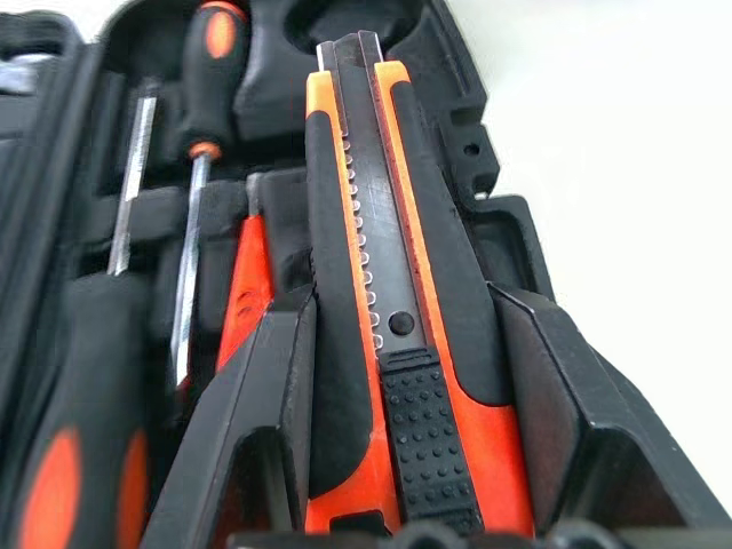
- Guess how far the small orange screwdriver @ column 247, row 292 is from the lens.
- About 0.123 meters.
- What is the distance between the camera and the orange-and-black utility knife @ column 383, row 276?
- About 0.104 meters.
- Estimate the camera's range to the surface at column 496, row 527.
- About 0.073 meters.
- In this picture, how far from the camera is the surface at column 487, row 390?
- About 0.085 meters.
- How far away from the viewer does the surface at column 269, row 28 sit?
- About 0.181 meters.
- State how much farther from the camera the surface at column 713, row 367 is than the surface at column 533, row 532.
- About 0.050 meters.
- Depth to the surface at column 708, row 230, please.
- About 0.143 meters.
